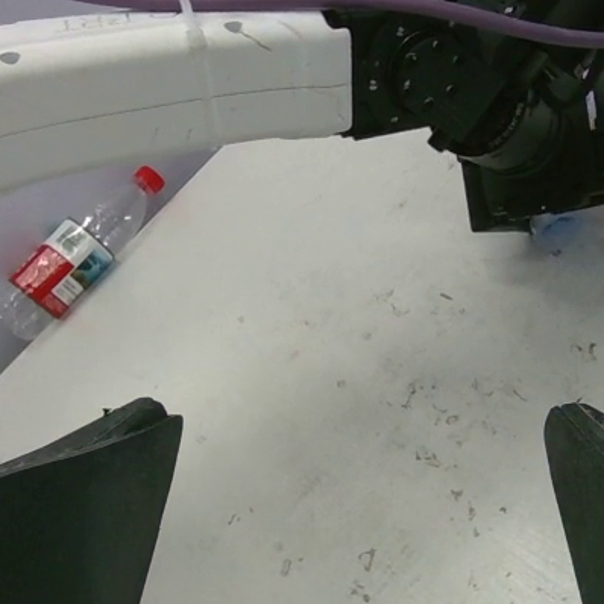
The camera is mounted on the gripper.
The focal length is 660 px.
(1) Would turning the camera left swing it away from or toward the red cap @ (x=147, y=185)?
Solution: toward
(2) Which side edge of the frame is the red cap @ (x=147, y=185) farthest from: right or left?
Solution: right
(3) If you faced the camera, which of your ears, left or right, would be nearer to the bottle @ (x=72, y=258)?
Solution: right
